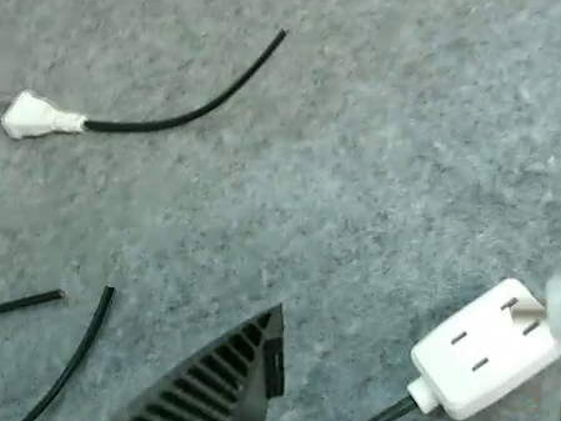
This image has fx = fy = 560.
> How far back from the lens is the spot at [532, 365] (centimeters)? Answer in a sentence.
Relative to the camera, the spot at [532, 365] sits at a depth of 16.9 cm.
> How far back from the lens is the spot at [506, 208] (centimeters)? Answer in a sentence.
Relative to the camera, the spot at [506, 208] sits at a depth of 20.0 cm.
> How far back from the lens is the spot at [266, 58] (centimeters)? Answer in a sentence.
Relative to the camera, the spot at [266, 58] sits at a depth of 24.4 cm.
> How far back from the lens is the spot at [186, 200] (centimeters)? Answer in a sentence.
Relative to the camera, the spot at [186, 200] sits at a depth of 23.7 cm.
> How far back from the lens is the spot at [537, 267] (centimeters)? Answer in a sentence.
Relative to the camera, the spot at [537, 267] sits at a depth of 19.1 cm.
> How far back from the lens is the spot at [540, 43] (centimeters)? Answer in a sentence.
Relative to the camera, the spot at [540, 43] sits at a depth of 21.1 cm.
